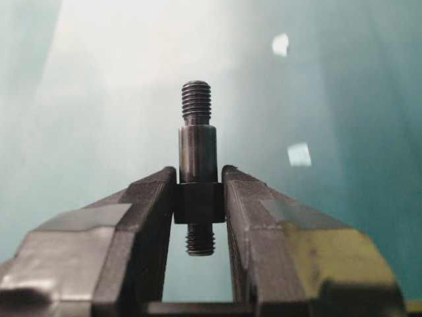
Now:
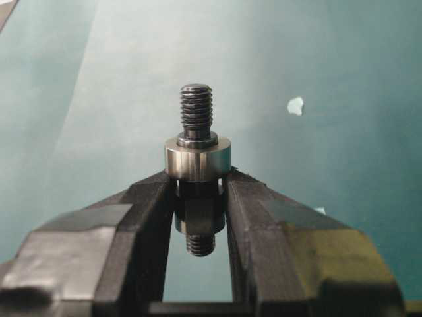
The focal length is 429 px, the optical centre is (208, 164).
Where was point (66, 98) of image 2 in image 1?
[45, 46]
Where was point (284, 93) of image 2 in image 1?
[269, 33]
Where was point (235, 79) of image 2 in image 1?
[219, 21]
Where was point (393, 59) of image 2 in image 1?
out of view
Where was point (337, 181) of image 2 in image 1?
[323, 119]
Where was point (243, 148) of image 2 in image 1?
[228, 90]
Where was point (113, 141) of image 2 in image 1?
[95, 88]
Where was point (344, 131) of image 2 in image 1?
[330, 69]
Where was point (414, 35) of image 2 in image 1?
out of view
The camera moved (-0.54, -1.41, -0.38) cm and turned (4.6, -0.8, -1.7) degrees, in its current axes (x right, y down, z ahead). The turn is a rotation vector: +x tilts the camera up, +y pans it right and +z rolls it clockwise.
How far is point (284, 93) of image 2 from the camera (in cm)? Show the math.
In image 1: (269, 33)
Lens distortion: small
Without the rotation = (269, 33) rotated by (-4.6, 0.8, 1.7) degrees = (277, 71)
Parallax in y = 71 - 93 = -22 px
Pixels from centre = 71 - 164 = -93 px
Depth = (focal length * move down - pixels from centre * move ahead) / parallax = (429 * (-1.41) - (-93) * (-0.38)) / (-22) = (-604.89 - 35.34) / (-22) = -640.23 / (-22) = 29.1 cm
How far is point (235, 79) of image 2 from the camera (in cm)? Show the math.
In image 1: (219, 21)
Lens distortion: small
Without the rotation = (219, 21) rotated by (-4.6, 0.8, 1.7) degrees = (228, 59)
Parallax in y = 59 - 79 = -20 px
Pixels from centre = 59 - 164 = -105 px
Depth = (focal length * move down - pixels from centre * move ahead) / parallax = (429 * (-1.41) - (-105) * (-0.38)) / (-20) = (-604.89 - 39.9) / (-20) = -644.79 / (-20) = 32.2 cm
